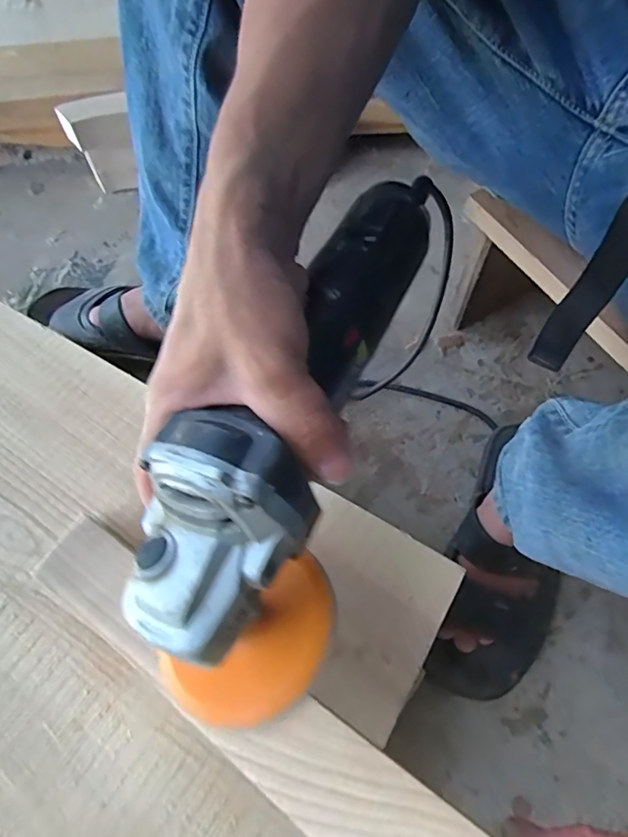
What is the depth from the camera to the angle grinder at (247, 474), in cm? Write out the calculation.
Edge pixels: (377, 182), (240, 728)
Actual span across the line of sight ≈ 27.9 cm
Span in the image = sqrt((377 - 240)^2 + (728 - 182)^2) = 563 px
Focal length ≈ 510 px
Distance from the camera = focal length * actual span / span in the image = 510 * 27.9 / 563 = 25.3 cm
